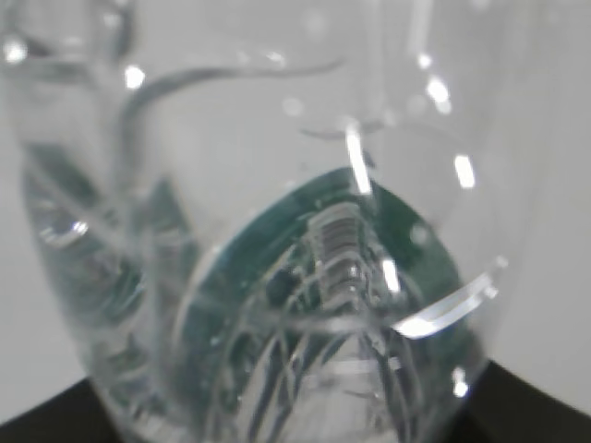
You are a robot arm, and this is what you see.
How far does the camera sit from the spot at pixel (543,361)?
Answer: Depth: 286 millimetres.
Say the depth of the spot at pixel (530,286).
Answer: 297 millimetres.
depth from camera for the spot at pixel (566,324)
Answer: 283 millimetres from the camera.
